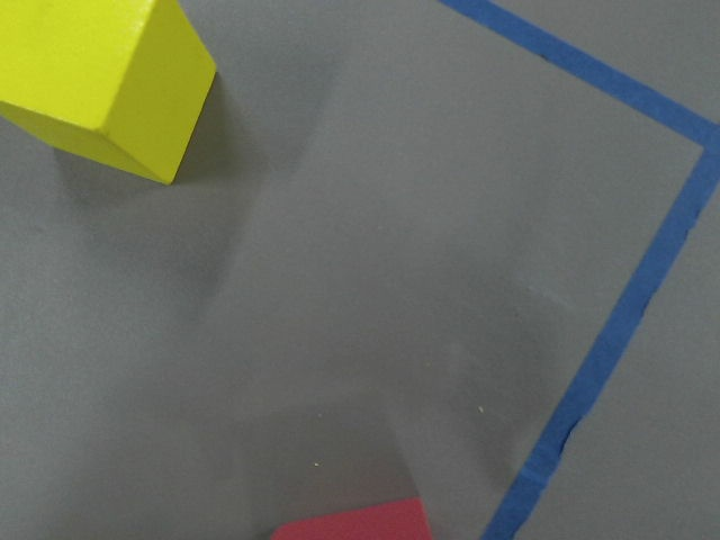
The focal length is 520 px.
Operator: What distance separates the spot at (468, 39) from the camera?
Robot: 19.7 centimeters
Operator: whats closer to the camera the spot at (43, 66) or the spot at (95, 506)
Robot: the spot at (43, 66)
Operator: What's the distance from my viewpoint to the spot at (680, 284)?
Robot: 18.2 centimeters
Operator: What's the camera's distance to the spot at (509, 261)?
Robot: 18.6 centimeters
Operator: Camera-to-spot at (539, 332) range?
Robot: 18.3 centimeters
